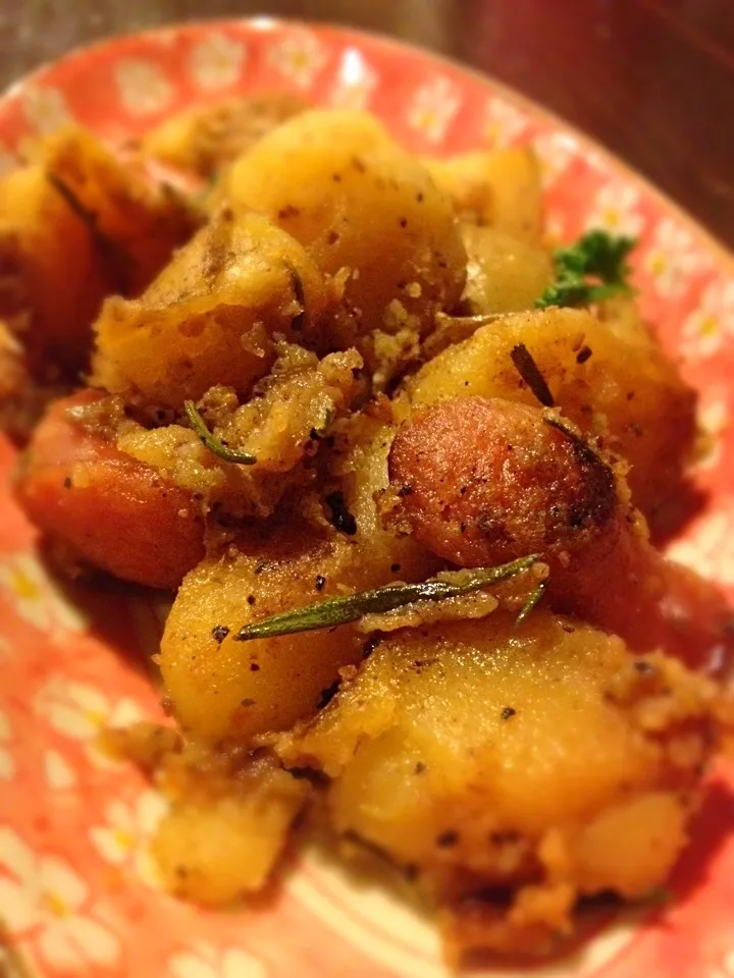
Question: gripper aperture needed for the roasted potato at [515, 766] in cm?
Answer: 4.2 cm.

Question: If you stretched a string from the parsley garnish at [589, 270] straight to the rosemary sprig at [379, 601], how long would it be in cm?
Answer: 6.8 cm.

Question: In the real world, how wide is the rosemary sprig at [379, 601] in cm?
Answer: 0.3 cm.

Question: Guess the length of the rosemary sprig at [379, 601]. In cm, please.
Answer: 3.3 cm.

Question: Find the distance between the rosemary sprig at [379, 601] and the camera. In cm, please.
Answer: 15.3 cm.

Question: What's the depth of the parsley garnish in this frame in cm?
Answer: 19.8 cm.

